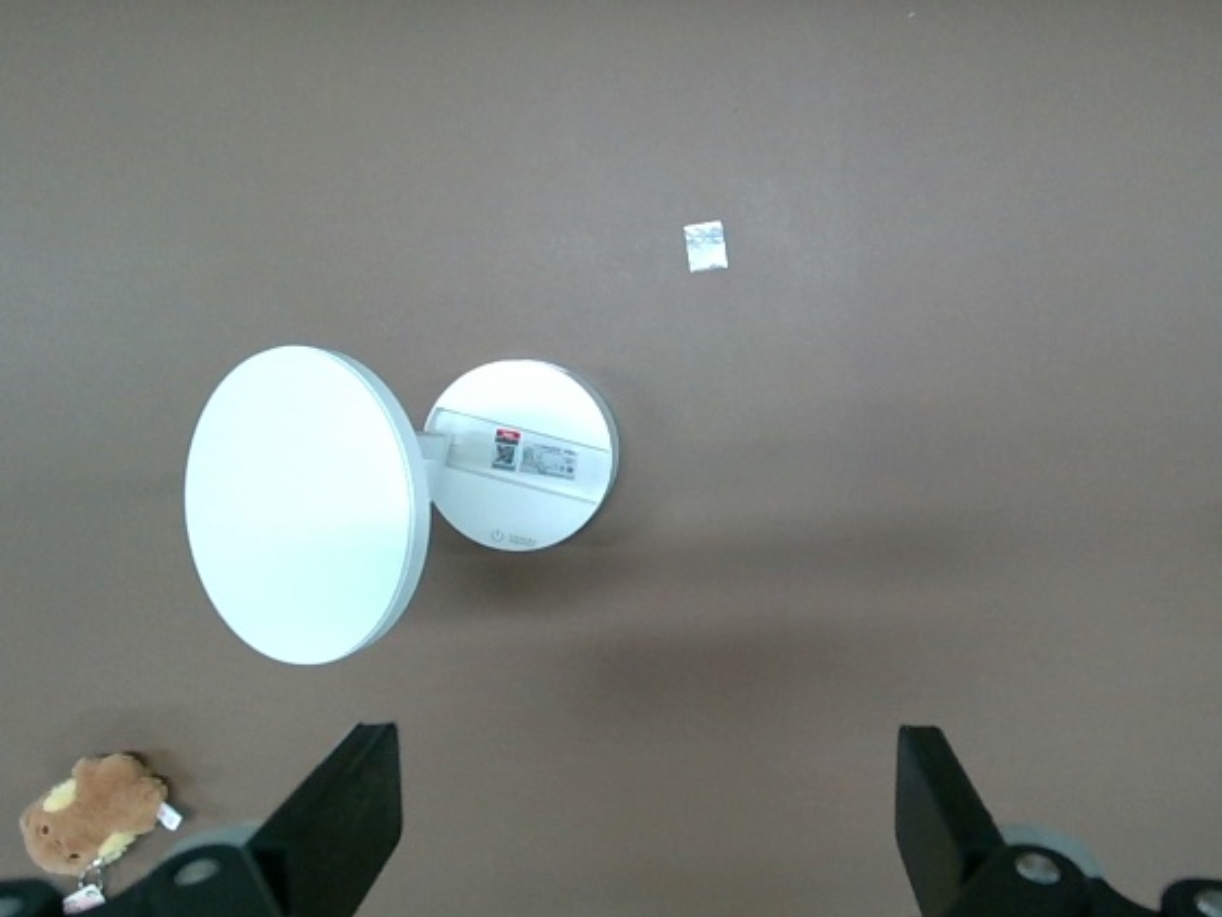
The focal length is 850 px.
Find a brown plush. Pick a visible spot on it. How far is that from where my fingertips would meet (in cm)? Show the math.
Where the fingertips would meet: pixel (650, 744), depth ~ 16.4 cm
Brown plush: pixel (94, 815), depth ~ 54.0 cm
Forward = object depth - fingertip depth = 54.0 - 16.4 = 37.6 cm
Right of the fingertips ~ -38.2 cm
Down from the fingertips ~ 18.9 cm
Distance = sqrt(forward**2 + right**2 + down**2) = sqrt(37.6**2 + (-38.2)**2 + 18.9**2) = 56.8 cm
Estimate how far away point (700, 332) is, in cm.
54.5
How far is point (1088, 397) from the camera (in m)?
0.545
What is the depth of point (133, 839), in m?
0.569
